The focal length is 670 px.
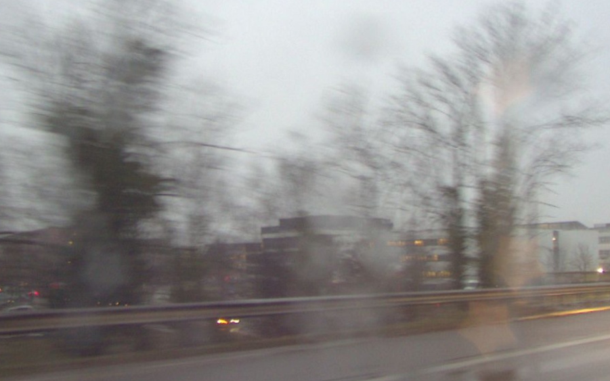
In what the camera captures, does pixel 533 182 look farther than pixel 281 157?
Yes

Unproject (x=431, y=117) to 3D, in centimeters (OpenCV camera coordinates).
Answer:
(416, -231, 2360)

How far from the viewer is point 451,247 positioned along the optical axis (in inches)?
948

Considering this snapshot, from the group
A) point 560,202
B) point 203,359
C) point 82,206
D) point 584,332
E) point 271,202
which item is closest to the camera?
point 203,359

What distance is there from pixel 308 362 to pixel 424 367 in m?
1.64

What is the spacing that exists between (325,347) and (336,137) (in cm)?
1487

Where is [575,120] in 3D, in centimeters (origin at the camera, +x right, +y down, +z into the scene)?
(853, -208, 2305)

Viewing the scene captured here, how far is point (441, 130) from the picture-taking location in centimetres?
2722

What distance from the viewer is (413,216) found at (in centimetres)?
2323

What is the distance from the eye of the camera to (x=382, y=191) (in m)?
25.7

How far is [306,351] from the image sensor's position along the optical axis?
10877mm

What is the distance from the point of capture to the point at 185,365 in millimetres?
9294

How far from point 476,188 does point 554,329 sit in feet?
39.3

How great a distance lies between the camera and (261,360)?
32.6ft

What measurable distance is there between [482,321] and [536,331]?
1.91 meters

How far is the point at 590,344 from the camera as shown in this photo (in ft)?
39.6

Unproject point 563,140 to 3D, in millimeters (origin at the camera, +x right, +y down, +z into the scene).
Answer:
(9137, -1651, 25745)

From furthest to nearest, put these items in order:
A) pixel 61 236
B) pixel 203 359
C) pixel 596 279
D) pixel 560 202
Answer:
pixel 560 202 → pixel 596 279 → pixel 61 236 → pixel 203 359

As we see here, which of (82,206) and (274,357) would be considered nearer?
(274,357)

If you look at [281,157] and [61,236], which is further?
[281,157]

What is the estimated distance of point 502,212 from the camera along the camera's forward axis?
82.3 ft

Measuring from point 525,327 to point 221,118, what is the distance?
850 centimetres

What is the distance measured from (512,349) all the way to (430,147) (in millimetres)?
14244
